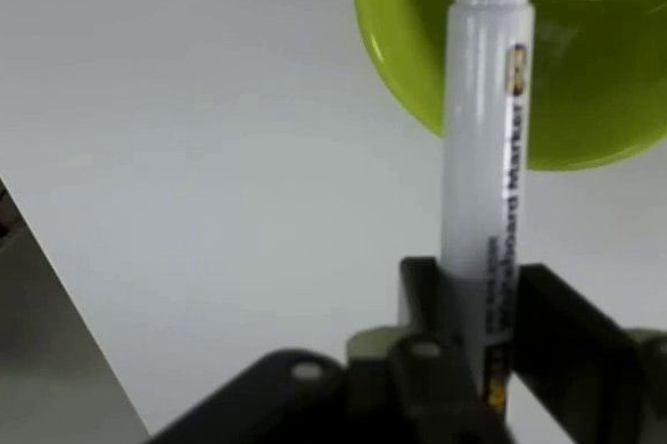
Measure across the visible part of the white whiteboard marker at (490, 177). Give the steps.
Real span ≈ 1.5 cm
Edges: (441, 176), (523, 179)
Span in pixels = sqrt((523 - 441)^2 + (179 - 176)^2) = 82 px
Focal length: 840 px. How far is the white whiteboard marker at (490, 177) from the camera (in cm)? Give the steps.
Depth = focal length * real span / span in pixels = 840 * 1.5 / 82 = 15.4 cm
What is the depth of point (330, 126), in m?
0.37
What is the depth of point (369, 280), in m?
0.42
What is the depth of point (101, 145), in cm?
44.5
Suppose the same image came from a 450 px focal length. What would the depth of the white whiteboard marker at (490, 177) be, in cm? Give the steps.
Depth = focal length * real span / span in pixels = 450 * 1.5 / 82 = 8.2 cm
